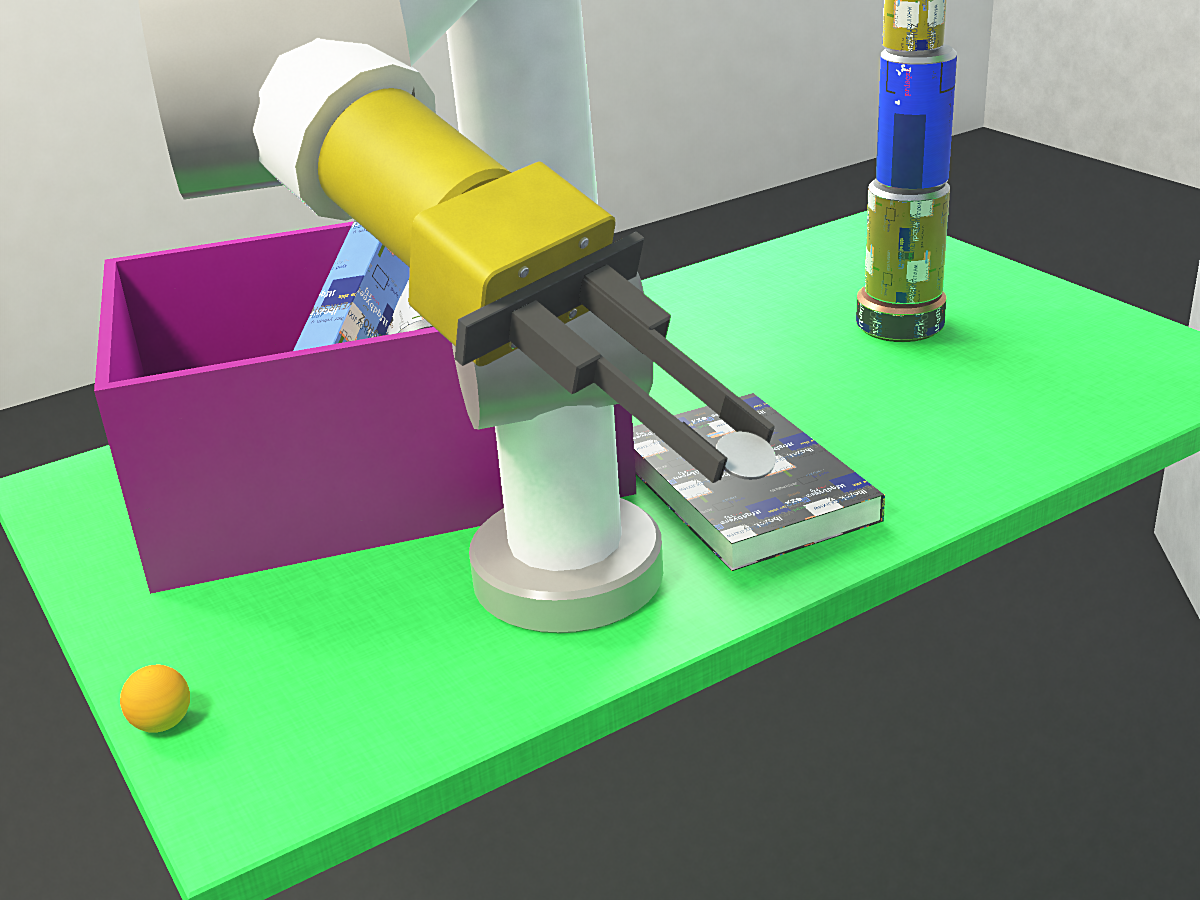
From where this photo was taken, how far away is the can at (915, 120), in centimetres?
Roughly 121.0 cm from the viewpoint.

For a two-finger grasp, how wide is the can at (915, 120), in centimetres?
roughly 6.5 cm

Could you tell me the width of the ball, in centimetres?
I'd say 4.2 cm.

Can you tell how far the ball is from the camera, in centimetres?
Its depth is about 85.7 cm.

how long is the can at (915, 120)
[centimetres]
Around 12.1 cm, longest side.

